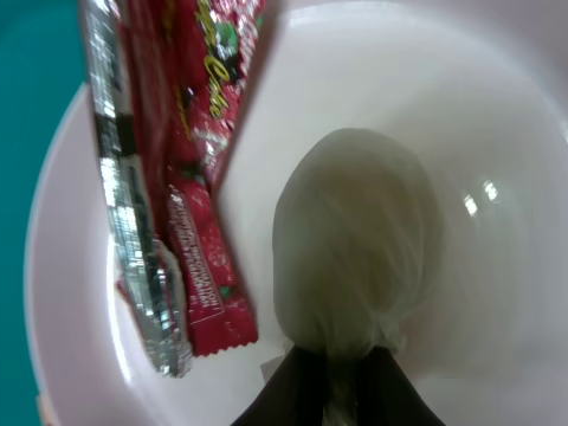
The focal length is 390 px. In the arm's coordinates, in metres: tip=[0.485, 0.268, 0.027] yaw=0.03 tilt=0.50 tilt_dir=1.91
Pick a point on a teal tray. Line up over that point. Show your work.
Teal tray: at (25, 65)
Going straight down, the gripper lands at: (349, 331)
Offset right in the picture ≈ -0.126 m
Offset up in the picture ≈ 0.093 m
Picture right, in the arm's axes = (cos(yaw), sin(yaw)) = (cos(0.03), sin(0.03)) = (1.000, 0.030)
Picture up, in the arm's axes = (-sin(yaw), cos(yaw)) = (-0.030, 1.000)
Move = offset right * picture right + offset up * picture up = -0.126 * (1.000, 0.030) + 0.093 * (-0.030, 1.000) = (-0.129, 0.089) m
Goal = tip + move = (0.485, 0.268) + (-0.129, 0.089) = (0.356, 0.357) m
Length of the move = sqrt((-0.129)^2 + 0.089^2) = 0.157 m
Lined up already (within 0.02 m)? 0.157 >= 0.02, so no
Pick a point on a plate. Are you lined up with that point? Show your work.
Plate: at (563, 336)
Going straight down, the gripper lands at: (349, 331)
Offset right in the picture ≈ 0.058 m
Offset up in the picture ≈ 0.002 m
Picture right, in the arm's axes = (cos(yaw), sin(yaw)) = (cos(0.03), sin(0.03)) = (1.000, 0.030)
Picture up, in the arm's axes = (-sin(yaw), cos(yaw)) = (-0.030, 1.000)
Move = offset right * picture right + offset up * picture up = 0.058 * (1.000, 0.030) + 0.002 * (-0.030, 1.000) = (0.058, 0.004) m
Goal = tip + move = (0.485, 0.268) + (0.058, 0.004) = (0.543, 0.272) m
Length of the move = sqrt(0.058^2 + 0.004^2) = 0.058 m
Lined up (within 0.02 m)? 0.058 >= 0.02, so no
